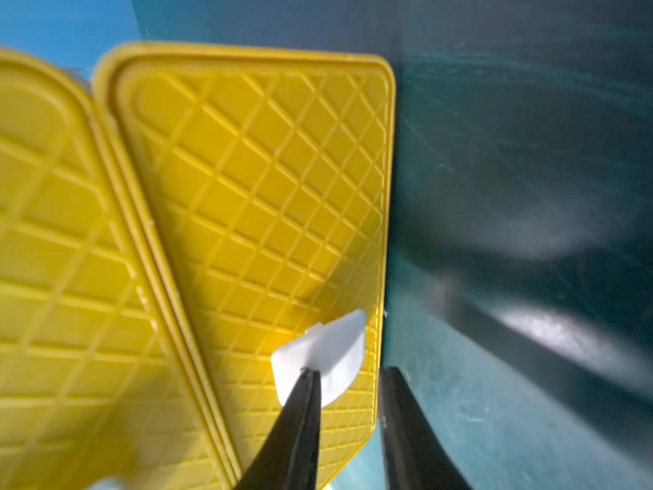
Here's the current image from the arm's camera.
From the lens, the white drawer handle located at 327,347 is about 9.4 centimetres away.
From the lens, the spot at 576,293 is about 6.5 centimetres away.
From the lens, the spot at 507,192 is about 7.1 centimetres away.
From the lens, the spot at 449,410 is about 11.6 centimetres away.
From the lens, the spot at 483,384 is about 9.8 centimetres away.
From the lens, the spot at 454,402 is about 11.2 centimetres away.
